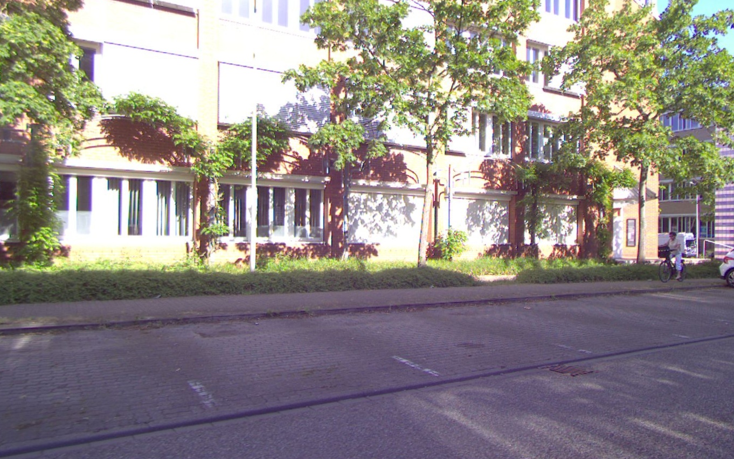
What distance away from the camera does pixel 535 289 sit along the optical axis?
43.7 ft

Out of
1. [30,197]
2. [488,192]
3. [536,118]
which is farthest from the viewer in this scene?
[536,118]

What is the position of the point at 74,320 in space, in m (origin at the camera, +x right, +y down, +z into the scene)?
(-4.38, 1.31, 7.90)

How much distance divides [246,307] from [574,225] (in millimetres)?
21019

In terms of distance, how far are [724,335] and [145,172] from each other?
1489cm

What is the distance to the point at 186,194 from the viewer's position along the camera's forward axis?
54.8 ft

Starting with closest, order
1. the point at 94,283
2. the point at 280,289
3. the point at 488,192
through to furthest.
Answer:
the point at 94,283
the point at 280,289
the point at 488,192

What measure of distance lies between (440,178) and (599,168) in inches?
340

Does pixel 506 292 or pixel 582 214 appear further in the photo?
pixel 582 214

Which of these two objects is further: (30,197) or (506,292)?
(30,197)

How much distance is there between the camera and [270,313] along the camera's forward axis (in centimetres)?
936

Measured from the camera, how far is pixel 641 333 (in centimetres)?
850

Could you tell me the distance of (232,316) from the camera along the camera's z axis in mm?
8981

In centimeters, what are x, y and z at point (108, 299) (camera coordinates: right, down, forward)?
(-489, 127, 997)

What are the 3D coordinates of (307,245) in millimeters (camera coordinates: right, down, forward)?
(-2087, 549, 18704)

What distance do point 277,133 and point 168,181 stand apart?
146 inches

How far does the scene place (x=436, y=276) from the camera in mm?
14917

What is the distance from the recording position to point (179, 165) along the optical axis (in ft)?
53.3

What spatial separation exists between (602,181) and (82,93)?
22451 mm

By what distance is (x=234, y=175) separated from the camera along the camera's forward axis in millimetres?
17376

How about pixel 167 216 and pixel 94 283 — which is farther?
pixel 167 216

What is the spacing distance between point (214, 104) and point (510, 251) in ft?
46.0

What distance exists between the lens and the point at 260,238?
17.9 m
